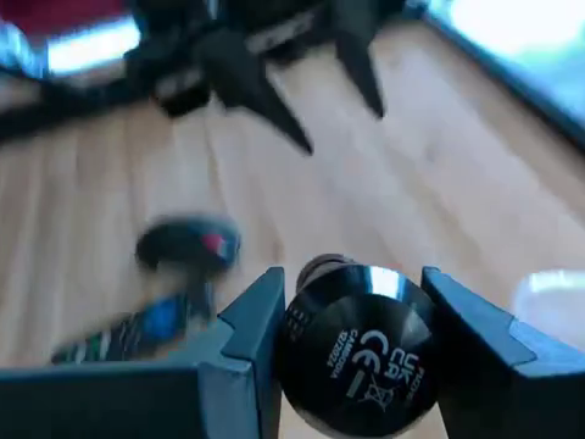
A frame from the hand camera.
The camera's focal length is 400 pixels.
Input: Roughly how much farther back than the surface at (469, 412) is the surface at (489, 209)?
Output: Approximately 29.9 centimetres.
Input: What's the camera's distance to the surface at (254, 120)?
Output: Approximately 55.0 centimetres.
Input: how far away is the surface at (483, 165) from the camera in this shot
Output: Approximately 41.2 centimetres.
